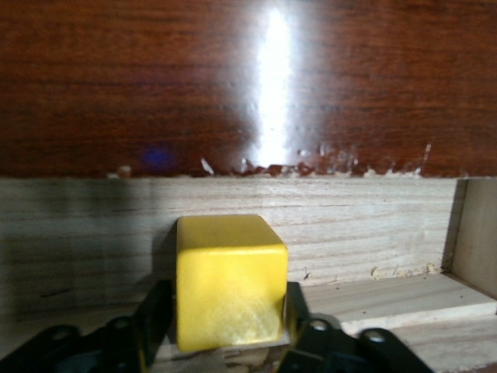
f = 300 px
How much is the width of the yellow block, in inches? Answer: Looks like 2.0 in.
What's the depth to the yellow block, in inches? Answer: 5.2 in, roughly.
